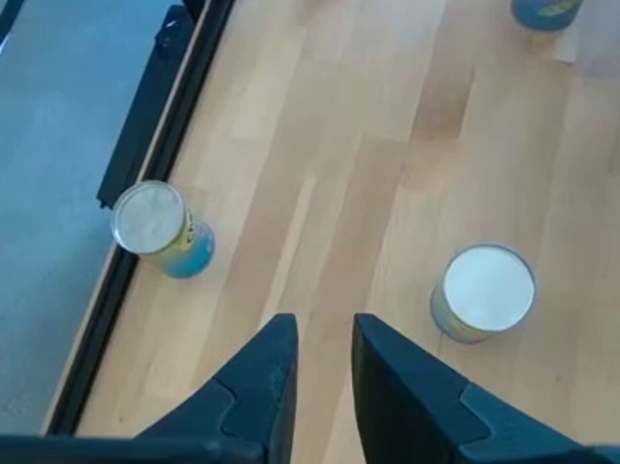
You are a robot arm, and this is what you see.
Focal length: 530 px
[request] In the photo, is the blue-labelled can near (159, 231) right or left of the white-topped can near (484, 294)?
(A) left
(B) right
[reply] (A)
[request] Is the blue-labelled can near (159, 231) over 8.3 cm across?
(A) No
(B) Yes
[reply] (A)
